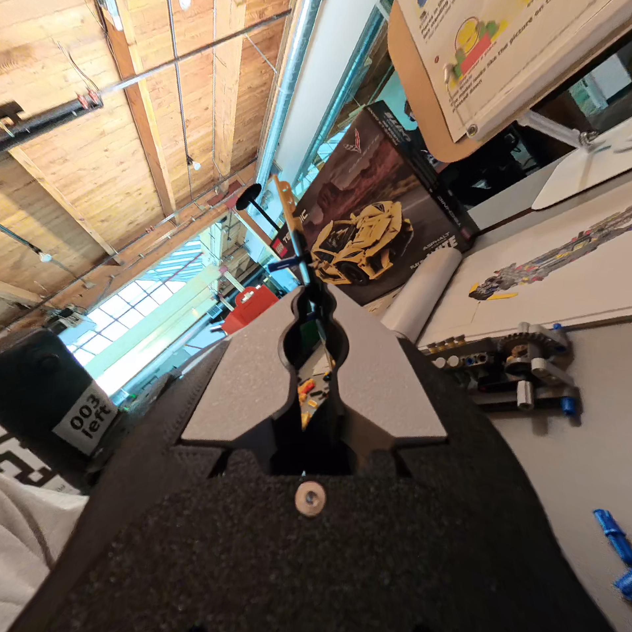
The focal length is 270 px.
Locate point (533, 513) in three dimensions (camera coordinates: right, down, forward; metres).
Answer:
(0.042, 0.038, 0.051)

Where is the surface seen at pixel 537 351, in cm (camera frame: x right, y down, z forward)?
(13.9, 2.2, 16.7)

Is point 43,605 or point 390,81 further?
point 390,81

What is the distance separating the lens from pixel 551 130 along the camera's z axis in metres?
0.337

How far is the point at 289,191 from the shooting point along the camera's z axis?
0.140 m

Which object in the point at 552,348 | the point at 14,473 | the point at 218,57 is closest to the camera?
the point at 552,348

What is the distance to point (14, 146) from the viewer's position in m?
1.993

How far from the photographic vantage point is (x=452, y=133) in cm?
35.1

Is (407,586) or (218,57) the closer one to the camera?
(407,586)

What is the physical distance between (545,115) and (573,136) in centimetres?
208.8

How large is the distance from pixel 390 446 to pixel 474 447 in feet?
0.063

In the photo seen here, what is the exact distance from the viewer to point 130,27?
2.129m

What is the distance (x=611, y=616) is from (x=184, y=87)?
4667mm

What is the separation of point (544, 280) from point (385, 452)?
0.262 m

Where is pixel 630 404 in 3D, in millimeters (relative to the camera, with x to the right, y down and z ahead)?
(150, 42, 128)

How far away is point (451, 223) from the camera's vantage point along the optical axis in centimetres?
40.6

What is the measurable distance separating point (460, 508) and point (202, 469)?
0.170 ft

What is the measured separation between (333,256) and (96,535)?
1.847ft

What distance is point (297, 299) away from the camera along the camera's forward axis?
0.119 m

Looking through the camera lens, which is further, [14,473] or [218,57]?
[218,57]

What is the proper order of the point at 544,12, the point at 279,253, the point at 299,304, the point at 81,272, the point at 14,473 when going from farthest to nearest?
the point at 81,272
the point at 279,253
the point at 14,473
the point at 544,12
the point at 299,304

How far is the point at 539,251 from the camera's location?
27.3cm

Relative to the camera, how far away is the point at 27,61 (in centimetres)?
203.0
